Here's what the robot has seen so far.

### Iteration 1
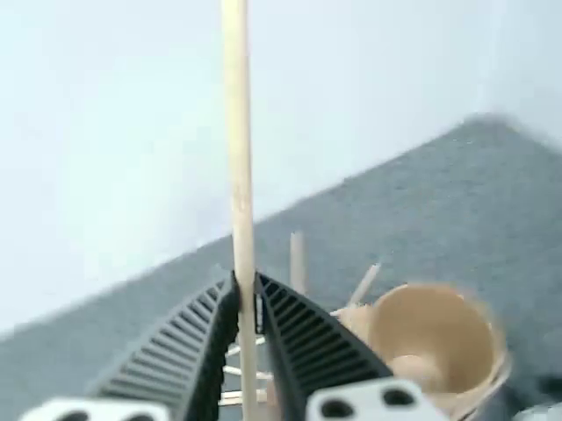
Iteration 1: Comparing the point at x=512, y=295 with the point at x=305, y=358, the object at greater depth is the point at x=512, y=295.

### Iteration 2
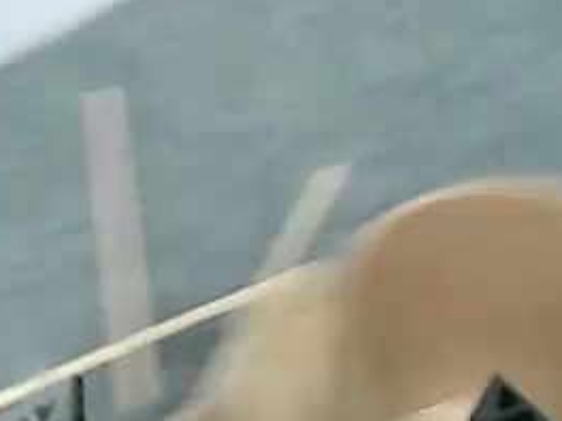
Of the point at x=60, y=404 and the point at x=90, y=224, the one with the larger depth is the point at x=90, y=224.
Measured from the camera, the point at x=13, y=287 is 43 cm away.
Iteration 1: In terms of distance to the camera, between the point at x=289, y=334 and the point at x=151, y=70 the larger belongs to the point at x=151, y=70.
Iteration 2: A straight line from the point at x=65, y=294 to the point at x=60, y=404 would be 32 cm long.
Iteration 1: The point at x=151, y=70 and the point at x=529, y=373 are 54 cm apart.
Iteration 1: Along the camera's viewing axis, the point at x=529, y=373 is 43 cm out.
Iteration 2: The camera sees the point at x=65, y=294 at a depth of 43 cm.
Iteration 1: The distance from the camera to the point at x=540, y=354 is 45 cm.
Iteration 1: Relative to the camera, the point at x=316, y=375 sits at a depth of 8 cm.
